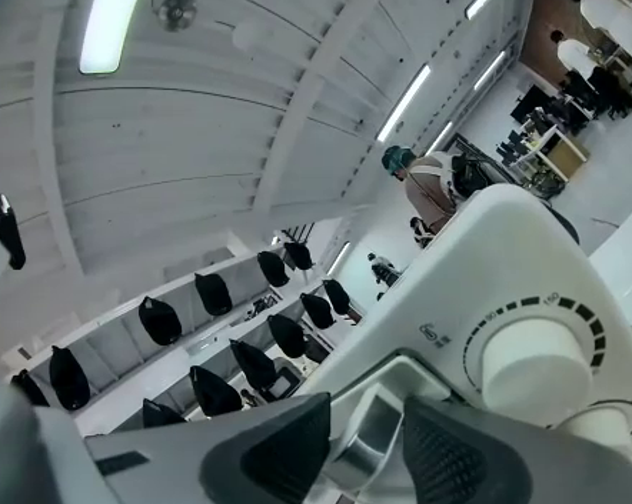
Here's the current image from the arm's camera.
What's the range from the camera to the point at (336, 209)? ~152.4 in
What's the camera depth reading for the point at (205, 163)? ~74.9 in
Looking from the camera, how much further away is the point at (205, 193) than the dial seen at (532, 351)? ~81.9 in
